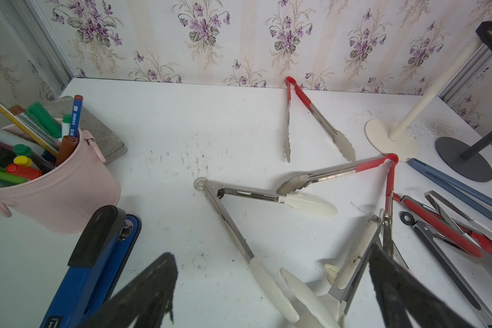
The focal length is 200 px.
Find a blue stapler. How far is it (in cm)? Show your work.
Position in the image: (108, 238)
Edges: (68, 262), (115, 284)
Size in pixels = √((115 − 68)² + (284 − 262)²) = 52 px
Physical size ≈ 5.9 cm
Distance = focal length × physical size ÷ size in pixels = 200 × 5.9 ÷ 52 = 22.7 cm
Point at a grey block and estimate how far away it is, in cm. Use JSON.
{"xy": [110, 143], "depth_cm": 33.1}
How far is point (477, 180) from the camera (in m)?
0.476
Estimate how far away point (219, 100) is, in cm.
49.0
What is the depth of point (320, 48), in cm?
54.9
